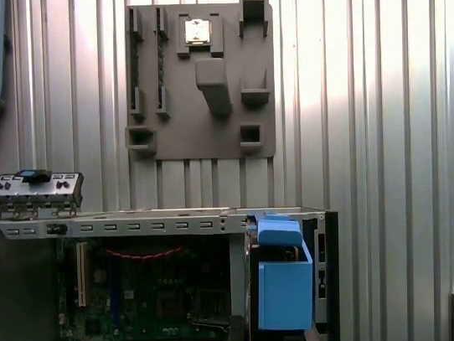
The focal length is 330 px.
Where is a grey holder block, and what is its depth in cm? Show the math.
Location: (212, 80)
Edges: (200, 89), (227, 85)
Apparent size = sqrt((227 - 200)^2 + (89 - 85)^2) = 27 px
Real size: about 2.8 cm
Depth = focal length * real size / apparent size = 330 * 2.8 / 27 = 34.2 cm
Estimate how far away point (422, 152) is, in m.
0.478
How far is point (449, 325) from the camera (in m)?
0.481
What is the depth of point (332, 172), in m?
0.478
